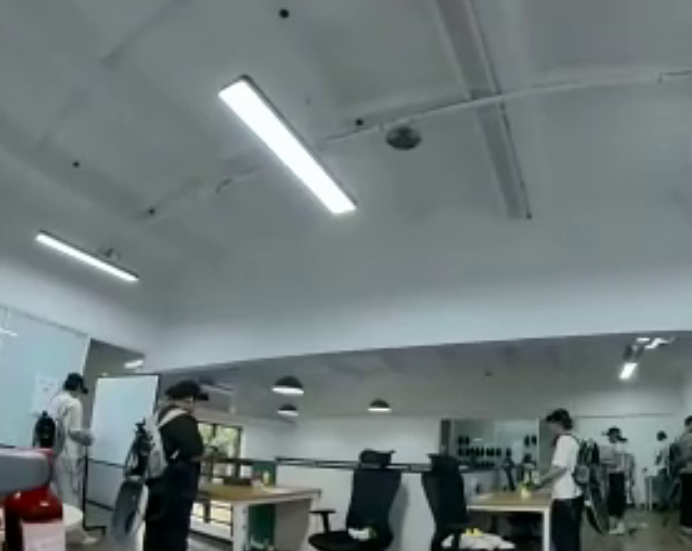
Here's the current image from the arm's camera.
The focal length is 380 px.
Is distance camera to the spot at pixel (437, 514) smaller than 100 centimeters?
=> no
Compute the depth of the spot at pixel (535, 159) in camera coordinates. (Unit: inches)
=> 110.0 inches
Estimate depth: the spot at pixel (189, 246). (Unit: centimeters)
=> 534.9 centimeters
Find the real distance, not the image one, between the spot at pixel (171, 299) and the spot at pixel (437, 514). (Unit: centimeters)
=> 508.0 centimeters
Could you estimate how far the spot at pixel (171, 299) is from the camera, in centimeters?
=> 597.6 centimeters
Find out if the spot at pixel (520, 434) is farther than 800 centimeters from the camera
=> no
